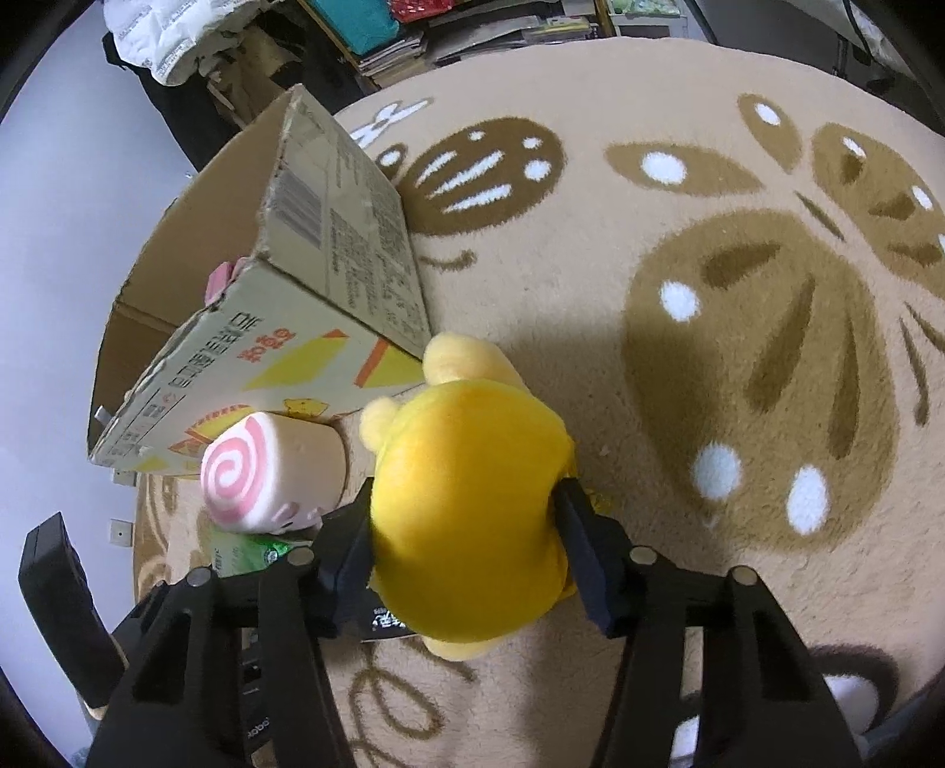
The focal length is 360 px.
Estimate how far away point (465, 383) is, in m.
0.104
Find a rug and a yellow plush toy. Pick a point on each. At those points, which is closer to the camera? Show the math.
Rug: at (700, 251), depth ≈ 13.7 cm
Yellow plush toy: at (471, 561), depth ≈ 9.1 cm
Comparison: 9.1 < 13.7
Closer to the camera: yellow plush toy
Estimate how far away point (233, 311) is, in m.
0.087
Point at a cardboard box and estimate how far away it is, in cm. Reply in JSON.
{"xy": [319, 329], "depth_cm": 11.2}
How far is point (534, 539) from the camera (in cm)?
9.7
